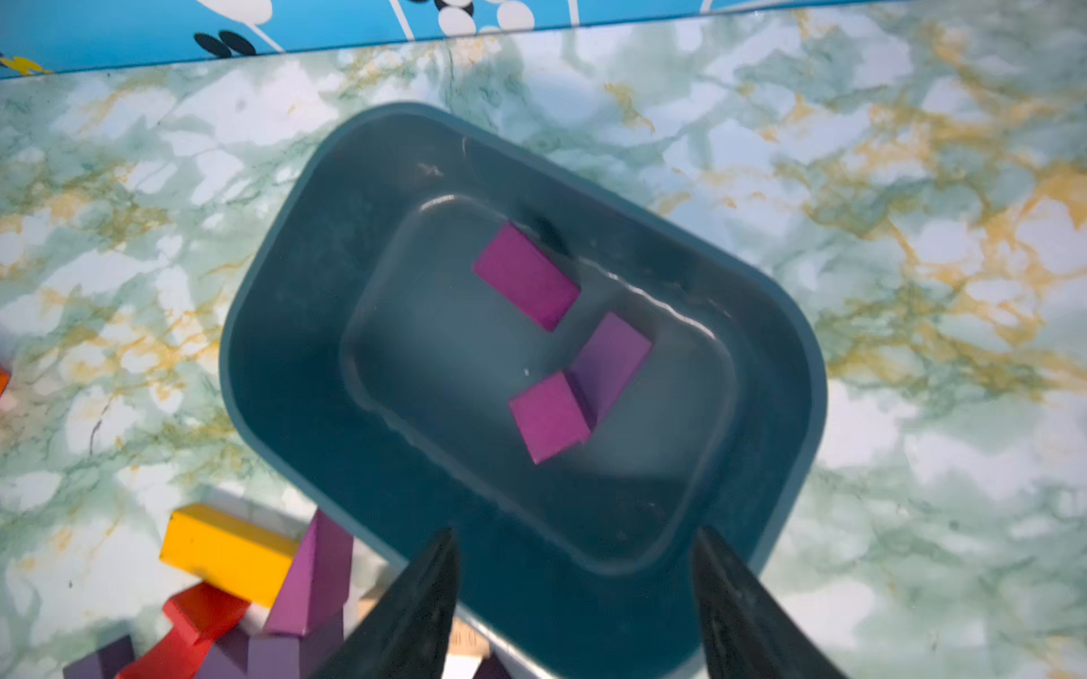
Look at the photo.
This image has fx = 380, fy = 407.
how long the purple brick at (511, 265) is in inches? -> 2.1 inches.
